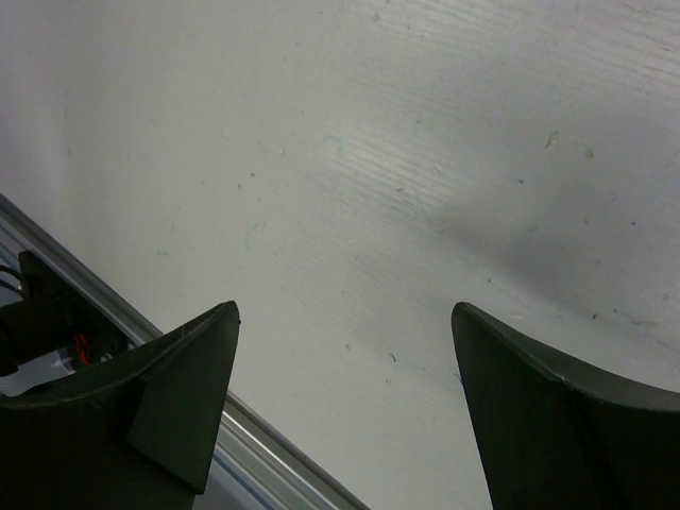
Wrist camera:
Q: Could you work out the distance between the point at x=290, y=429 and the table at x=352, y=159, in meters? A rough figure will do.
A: 0.21 meters
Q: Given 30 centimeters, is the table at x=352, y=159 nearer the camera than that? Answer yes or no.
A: Yes
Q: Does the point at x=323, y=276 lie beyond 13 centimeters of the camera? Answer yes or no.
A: Yes
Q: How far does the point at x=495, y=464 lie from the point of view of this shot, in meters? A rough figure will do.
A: 0.11 meters
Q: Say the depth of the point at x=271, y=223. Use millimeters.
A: 264 millimeters
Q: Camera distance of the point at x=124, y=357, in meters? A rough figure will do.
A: 0.09 meters
